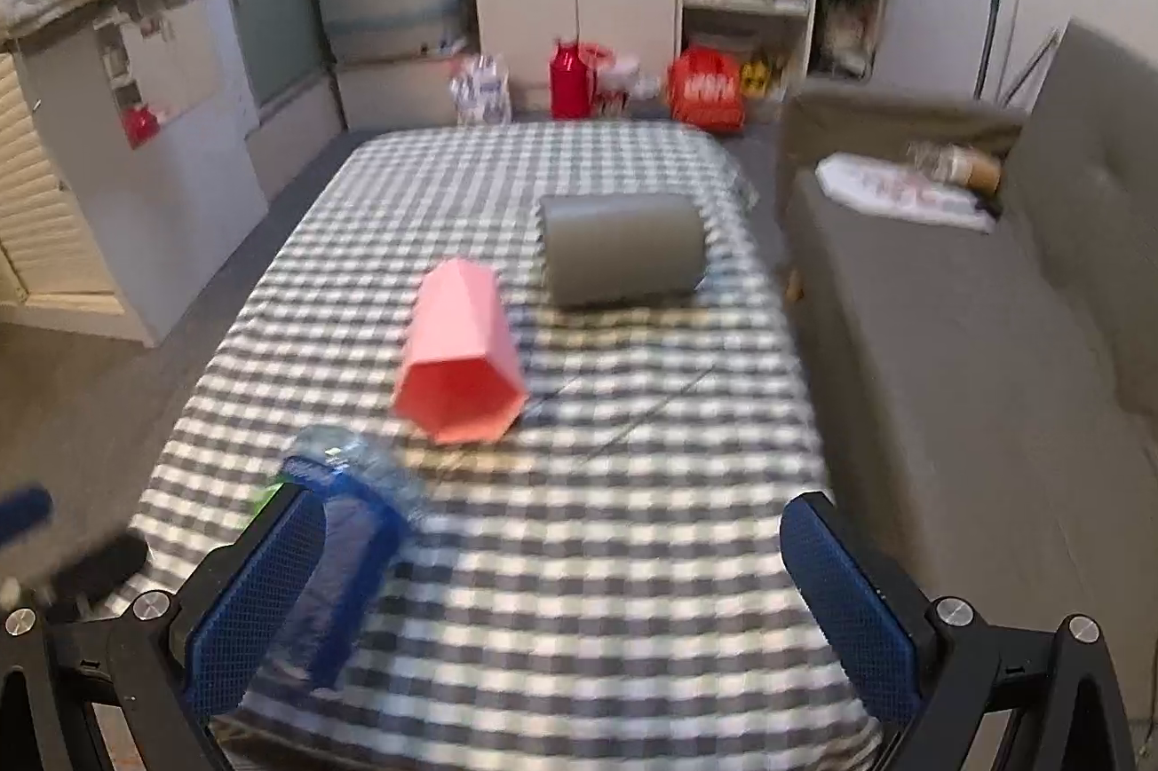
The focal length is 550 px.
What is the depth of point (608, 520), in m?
0.248
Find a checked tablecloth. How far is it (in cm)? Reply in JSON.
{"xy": [601, 580], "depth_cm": 22.6}
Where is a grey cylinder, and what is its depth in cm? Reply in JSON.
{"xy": [623, 247], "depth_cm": 31.9}
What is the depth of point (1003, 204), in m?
0.800
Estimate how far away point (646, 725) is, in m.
0.177
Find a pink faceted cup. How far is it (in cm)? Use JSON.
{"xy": [463, 358], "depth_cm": 25.0}
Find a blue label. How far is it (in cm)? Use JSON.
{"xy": [352, 536], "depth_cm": 19.2}
